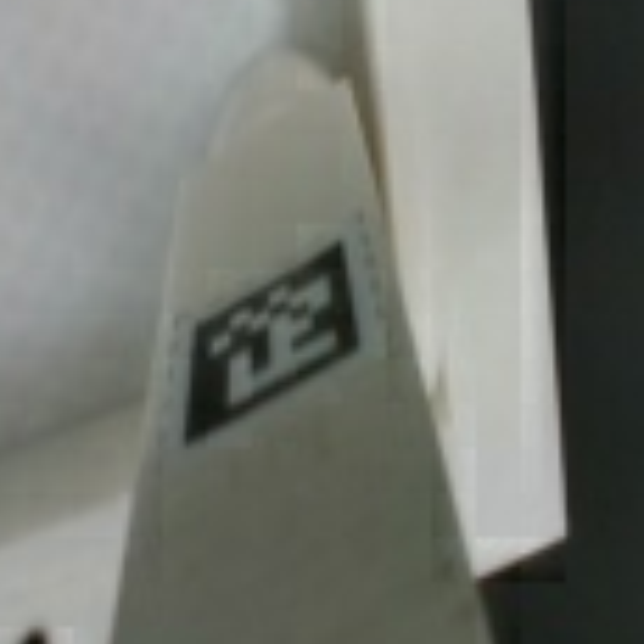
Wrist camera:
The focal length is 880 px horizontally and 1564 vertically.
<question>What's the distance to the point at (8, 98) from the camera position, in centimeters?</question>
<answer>The range from the camera to the point at (8, 98) is 17.9 cm.</answer>
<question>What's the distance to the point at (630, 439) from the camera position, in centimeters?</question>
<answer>The range from the camera to the point at (630, 439) is 20.9 cm.</answer>
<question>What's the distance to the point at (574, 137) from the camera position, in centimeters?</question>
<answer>The range from the camera to the point at (574, 137) is 19.3 cm.</answer>
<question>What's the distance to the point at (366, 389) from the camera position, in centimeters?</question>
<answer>The range from the camera to the point at (366, 389) is 9.1 cm.</answer>
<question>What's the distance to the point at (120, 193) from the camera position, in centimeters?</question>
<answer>The range from the camera to the point at (120, 193) is 18.5 cm.</answer>
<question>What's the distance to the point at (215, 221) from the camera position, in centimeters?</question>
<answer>The range from the camera to the point at (215, 221) is 13.6 cm.</answer>
